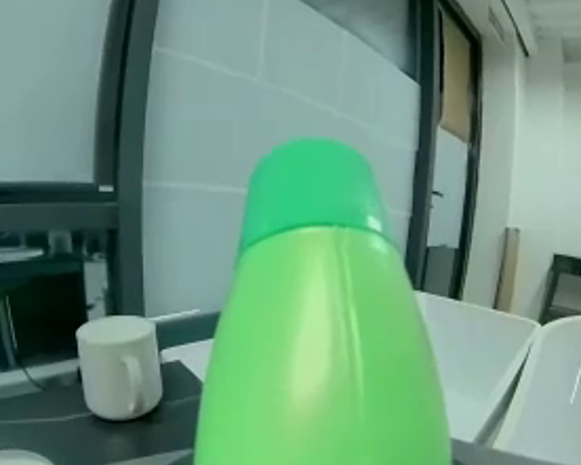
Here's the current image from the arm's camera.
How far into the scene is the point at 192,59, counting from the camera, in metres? 0.906 metres
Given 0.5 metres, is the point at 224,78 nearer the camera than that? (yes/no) no
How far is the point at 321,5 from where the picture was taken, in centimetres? 123.1 centimetres
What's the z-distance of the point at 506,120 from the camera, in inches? 88.0 inches
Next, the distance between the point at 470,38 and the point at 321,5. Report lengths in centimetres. 177.3 centimetres
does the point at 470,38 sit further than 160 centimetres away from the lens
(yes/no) yes
